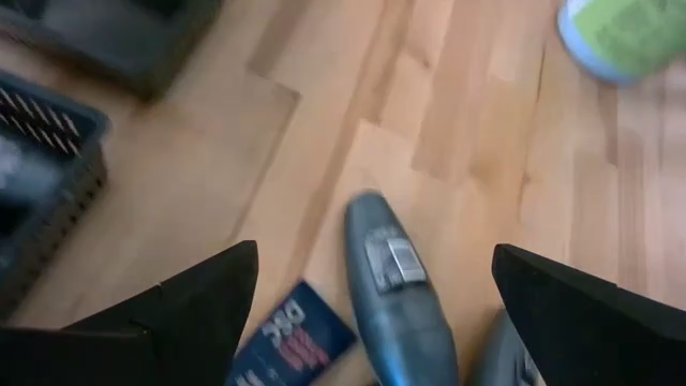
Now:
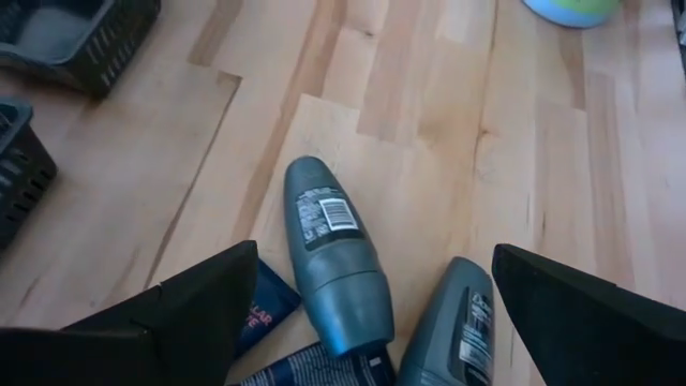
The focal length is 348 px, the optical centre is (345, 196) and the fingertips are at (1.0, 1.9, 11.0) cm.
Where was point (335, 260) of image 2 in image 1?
[405, 311]
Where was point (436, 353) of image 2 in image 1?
out of view
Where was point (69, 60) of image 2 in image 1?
[146, 68]
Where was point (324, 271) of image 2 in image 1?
[393, 323]
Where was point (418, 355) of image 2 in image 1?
out of view
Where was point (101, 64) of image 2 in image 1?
[167, 69]
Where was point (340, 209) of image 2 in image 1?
[408, 255]
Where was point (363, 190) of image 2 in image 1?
[418, 228]
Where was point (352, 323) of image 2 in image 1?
[420, 383]
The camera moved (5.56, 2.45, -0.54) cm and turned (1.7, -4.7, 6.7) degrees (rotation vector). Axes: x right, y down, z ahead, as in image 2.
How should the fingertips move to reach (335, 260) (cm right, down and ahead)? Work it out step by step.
Same point in image 1: (405, 311)
Lens distortion: small
Without the rotation = (405, 311) rotated by (-1.7, 4.7, -6.7) degrees = (450, 315)
Parallax in x = 450 - 335 = 115 px
Pixels from centre = 450 - 345 = 105 px
Depth = (focal length * move right - pixels from centre * move ahead) / parallax = (348 * 5.56 - 105 * (-0.54)) / 115 = (1934.88 - (-56.7)) / 115 = 1991.58 / 115 = 17.3 cm
Right of the camera = (x - centre x) * depth / focal length = (335 - 345) * 17.3 / 348 = -0.5 cm
Down from the camera = (y - centre y) * depth / focal length = (260 - 196) * 17.3 / 348 = 3.2 cm
From the fingertips = (right, down, depth) - fingertips = (-0.5, 3.2, 17.3) - (1.0, 1.9, 11.0) = (-1.5, 1.3, 6.3) cm
Would closing now pinch that exact spot? no
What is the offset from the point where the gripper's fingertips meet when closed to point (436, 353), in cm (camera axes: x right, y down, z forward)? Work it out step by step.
Same point in image 1: out of view, so can't triangulate
Depth ≈ 16.0 cm
Right of the camera = (x - centre x) * depth / focal length = (436 - 345) * 16.0 / 348 = 4.2 cm
Down from the camera = (y - centre y) * depth / focal length = (353 - 196) * 16.0 / 348 = 7.2 cm
From the fingertips = (right, down, depth) - fingertips = (4.2, 7.2, 16.0) - (1.0, 1.9, 11.0) = (3.2, 5.3, 5.0) cm
Would closing now pinch that exact spot? no
